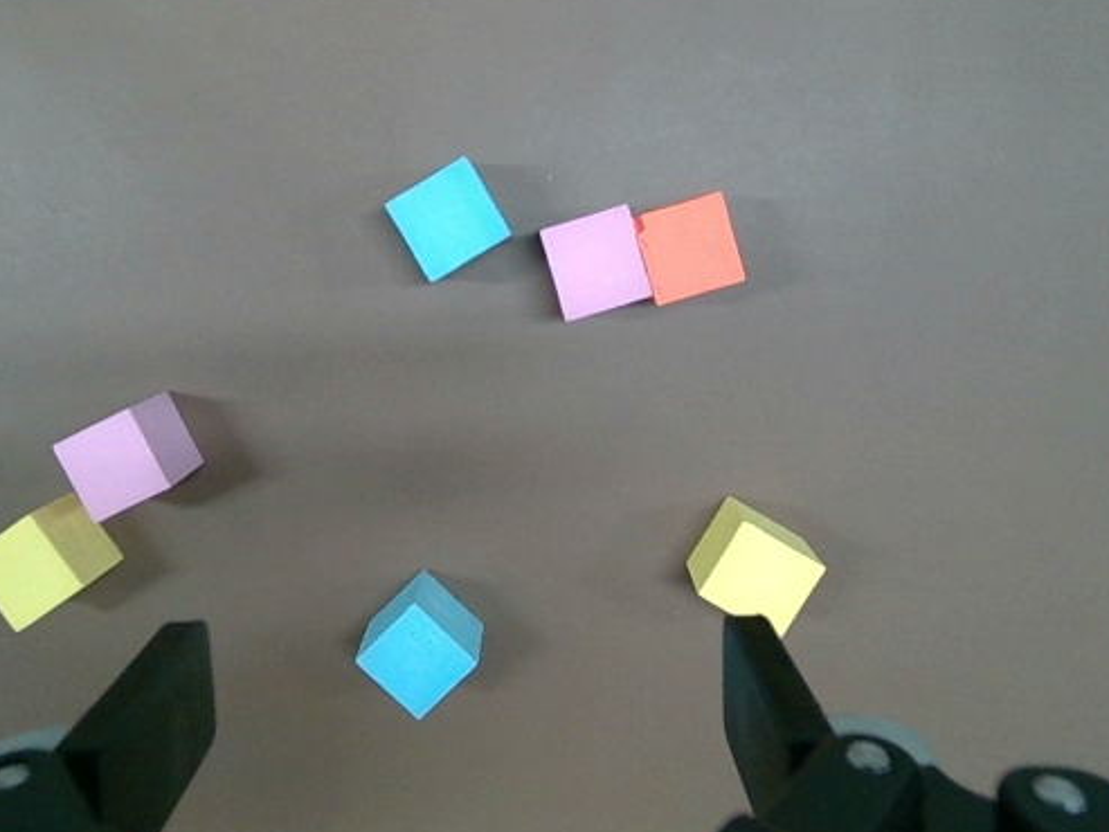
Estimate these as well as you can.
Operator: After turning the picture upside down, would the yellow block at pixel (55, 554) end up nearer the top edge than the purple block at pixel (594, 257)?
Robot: yes
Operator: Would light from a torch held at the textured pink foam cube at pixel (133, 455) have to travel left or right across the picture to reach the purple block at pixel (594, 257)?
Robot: right
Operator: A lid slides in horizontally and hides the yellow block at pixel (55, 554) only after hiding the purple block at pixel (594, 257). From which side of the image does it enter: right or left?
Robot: right
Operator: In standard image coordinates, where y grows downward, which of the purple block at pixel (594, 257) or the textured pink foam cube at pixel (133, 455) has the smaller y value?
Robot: the purple block
